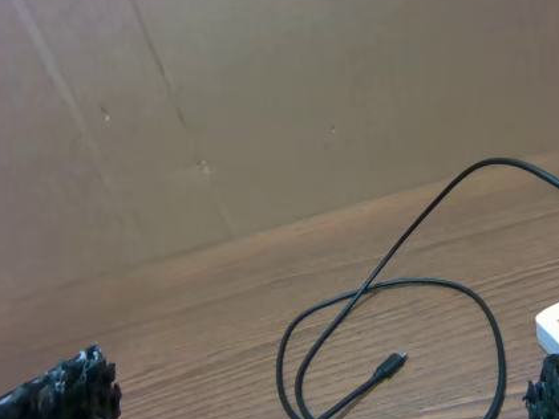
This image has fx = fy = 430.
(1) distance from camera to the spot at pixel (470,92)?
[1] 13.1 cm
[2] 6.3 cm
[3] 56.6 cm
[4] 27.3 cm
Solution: [3]
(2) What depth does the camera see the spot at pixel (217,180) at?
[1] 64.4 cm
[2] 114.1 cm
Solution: [1]
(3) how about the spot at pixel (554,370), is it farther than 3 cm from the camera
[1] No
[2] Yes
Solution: [2]
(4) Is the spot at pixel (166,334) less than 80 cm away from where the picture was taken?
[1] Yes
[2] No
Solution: [1]
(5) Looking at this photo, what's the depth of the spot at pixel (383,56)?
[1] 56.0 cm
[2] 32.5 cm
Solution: [1]
